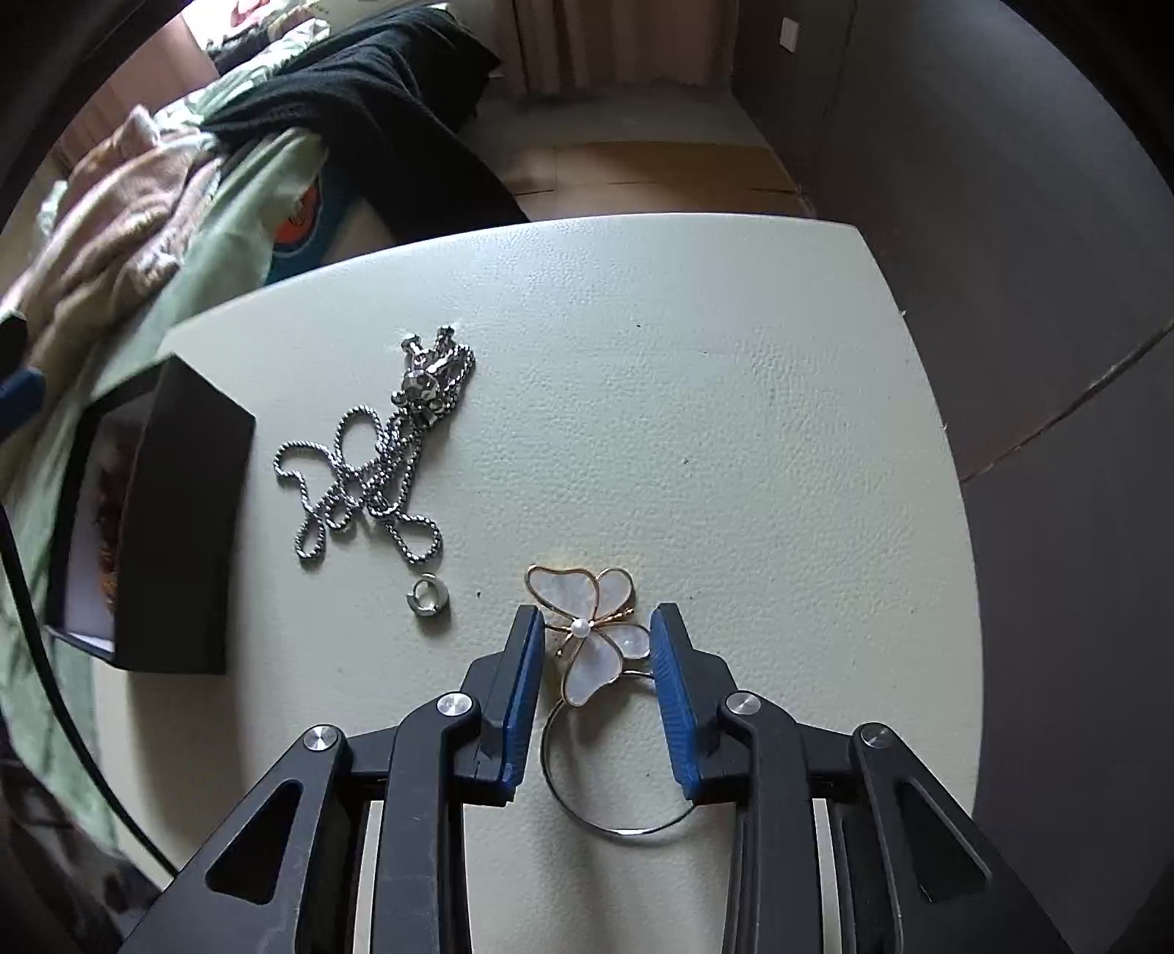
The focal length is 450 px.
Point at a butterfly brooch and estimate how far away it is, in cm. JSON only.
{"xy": [593, 607], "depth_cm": 12.7}
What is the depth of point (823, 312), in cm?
14.9
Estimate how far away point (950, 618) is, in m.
0.11
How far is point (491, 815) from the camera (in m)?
0.11
